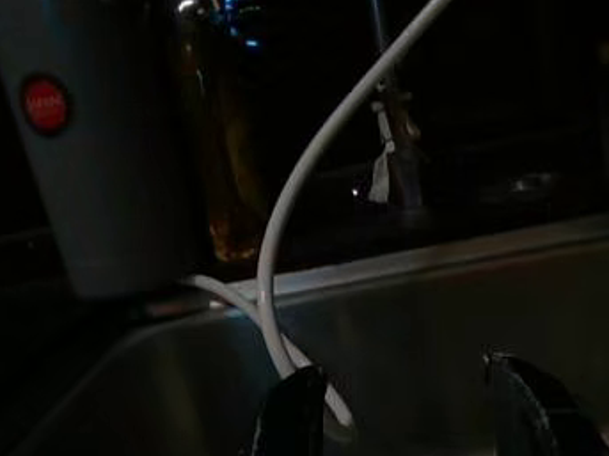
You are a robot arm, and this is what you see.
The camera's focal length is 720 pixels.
1. Looking at this photo, would you say the spot at (x=258, y=11) is nearer to the camera than the spot at (x=126, y=103)?
1. No 2. Yes
1
2. How far away does the spot at (x=210, y=148) sit from the point where this was shot?
1. 0.388m 2. 1.707m 3. 1.042m 4. 0.636m
4
3. From where this photo was taken, how far away is the spot at (x=382, y=387)?
1. 0.600m 2. 0.301m
1
